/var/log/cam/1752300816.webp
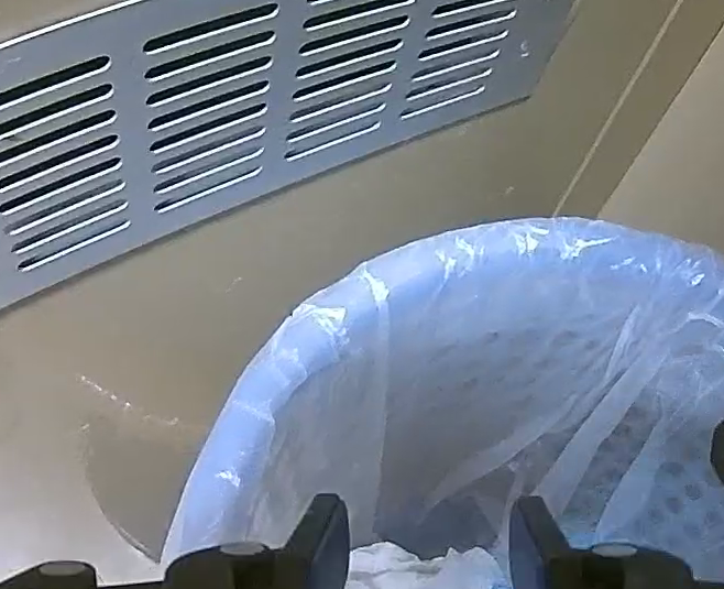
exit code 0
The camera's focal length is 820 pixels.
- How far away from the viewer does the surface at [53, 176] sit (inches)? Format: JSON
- {"answer_in": 6.7}
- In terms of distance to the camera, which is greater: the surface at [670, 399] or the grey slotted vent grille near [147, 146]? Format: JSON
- {"answer": "surface at [670, 399]"}
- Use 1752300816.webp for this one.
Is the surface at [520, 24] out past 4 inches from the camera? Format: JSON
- {"answer": true}
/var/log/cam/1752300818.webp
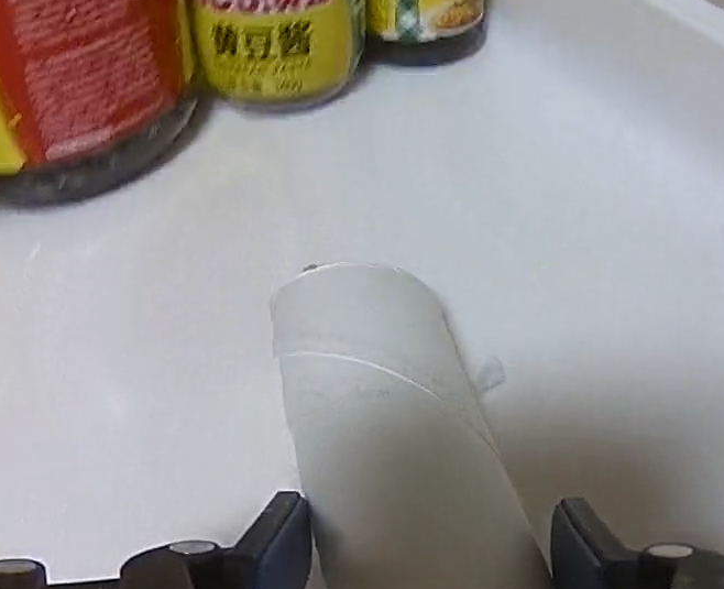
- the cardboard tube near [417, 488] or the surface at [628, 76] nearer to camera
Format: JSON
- {"answer": "cardboard tube near [417, 488]"}
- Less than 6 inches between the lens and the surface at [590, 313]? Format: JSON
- {"answer": false}
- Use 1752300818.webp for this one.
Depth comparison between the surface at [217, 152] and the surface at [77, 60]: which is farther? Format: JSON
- {"answer": "surface at [217, 152]"}
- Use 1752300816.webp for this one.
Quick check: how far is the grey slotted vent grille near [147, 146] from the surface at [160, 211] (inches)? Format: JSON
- {"answer_in": 1.0}
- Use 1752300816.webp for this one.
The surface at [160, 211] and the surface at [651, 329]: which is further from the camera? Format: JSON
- {"answer": "surface at [651, 329]"}
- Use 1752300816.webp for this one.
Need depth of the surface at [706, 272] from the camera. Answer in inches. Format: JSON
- {"answer_in": 10.4}
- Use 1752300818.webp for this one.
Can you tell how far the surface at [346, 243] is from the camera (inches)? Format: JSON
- {"answer_in": 10.5}
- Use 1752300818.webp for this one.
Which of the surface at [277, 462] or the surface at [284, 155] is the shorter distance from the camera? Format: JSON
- {"answer": "surface at [277, 462]"}
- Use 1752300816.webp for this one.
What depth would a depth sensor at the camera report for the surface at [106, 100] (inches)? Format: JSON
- {"answer_in": 6.4}
